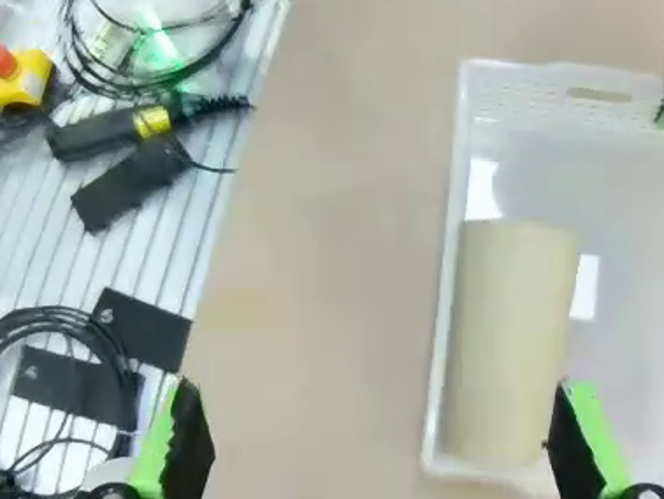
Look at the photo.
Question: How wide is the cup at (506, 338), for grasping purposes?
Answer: approx. 0.075 m

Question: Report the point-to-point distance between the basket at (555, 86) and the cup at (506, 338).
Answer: approx. 0.186 m

